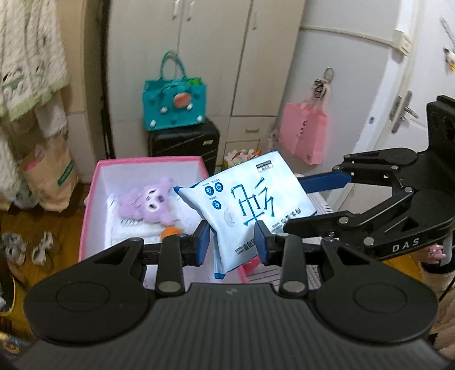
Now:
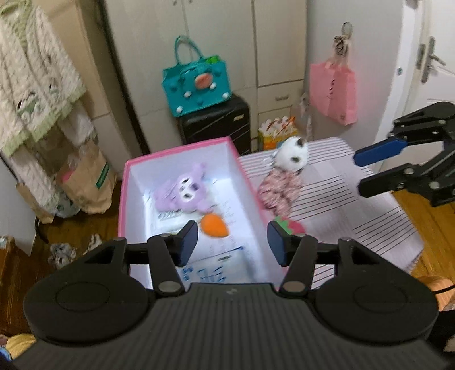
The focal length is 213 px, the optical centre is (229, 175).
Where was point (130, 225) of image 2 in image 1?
[93, 226]
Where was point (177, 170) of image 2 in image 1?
[145, 180]
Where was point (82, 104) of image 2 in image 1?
[61, 96]
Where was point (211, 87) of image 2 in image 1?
[188, 108]
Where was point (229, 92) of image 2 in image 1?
[203, 116]
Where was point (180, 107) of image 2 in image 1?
[153, 121]
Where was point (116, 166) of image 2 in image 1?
[79, 167]
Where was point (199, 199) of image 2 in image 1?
[163, 211]
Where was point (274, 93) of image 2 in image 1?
[245, 125]
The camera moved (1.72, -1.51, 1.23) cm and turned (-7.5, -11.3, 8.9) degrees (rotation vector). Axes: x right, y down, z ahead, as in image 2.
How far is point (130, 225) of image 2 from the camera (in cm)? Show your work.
Same point in image 1: (93, 226)
Lens distortion: too large to triangulate
Depth ≈ 31.5 cm
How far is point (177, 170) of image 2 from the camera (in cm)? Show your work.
Same point in image 1: (145, 180)
Lens distortion: too large to triangulate
Depth ≈ 42.3 cm
